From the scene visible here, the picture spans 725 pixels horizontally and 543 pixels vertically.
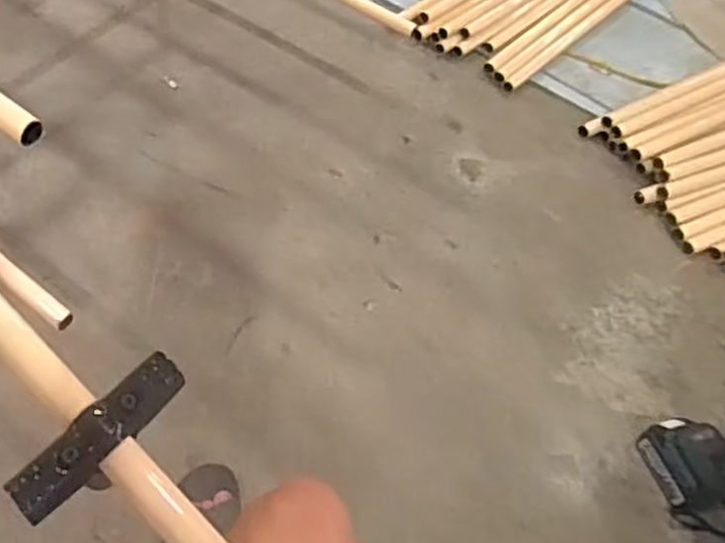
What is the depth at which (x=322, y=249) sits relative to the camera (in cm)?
123.6

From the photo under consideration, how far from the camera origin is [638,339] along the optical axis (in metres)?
1.29

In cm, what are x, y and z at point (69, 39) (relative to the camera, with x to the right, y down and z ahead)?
(-58.4, -46.3, 136.2)

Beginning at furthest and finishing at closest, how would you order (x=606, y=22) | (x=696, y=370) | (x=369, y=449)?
(x=606, y=22) → (x=696, y=370) → (x=369, y=449)

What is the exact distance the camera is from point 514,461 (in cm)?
114.0

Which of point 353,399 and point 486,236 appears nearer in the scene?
point 353,399

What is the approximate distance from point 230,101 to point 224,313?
457 mm

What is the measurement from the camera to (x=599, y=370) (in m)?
1.25

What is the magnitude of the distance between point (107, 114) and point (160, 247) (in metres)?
0.30

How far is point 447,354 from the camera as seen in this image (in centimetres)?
120.0

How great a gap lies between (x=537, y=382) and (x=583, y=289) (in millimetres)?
199

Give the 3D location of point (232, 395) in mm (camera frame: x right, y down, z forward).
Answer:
(-193, 179, 1070)

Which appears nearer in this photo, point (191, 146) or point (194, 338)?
point (194, 338)

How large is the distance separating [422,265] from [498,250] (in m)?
0.14

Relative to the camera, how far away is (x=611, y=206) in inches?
55.31

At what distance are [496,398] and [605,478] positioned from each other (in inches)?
6.83

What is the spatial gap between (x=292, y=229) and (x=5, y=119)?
69.7 cm

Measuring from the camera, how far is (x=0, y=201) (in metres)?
1.15

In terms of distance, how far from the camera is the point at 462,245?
1.30 meters

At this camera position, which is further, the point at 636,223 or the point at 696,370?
the point at 636,223

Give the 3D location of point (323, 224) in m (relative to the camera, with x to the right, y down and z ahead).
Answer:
(-0.072, -0.083, 1.260)

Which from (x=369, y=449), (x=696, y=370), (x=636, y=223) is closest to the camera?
(x=369, y=449)

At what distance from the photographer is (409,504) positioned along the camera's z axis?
1071mm
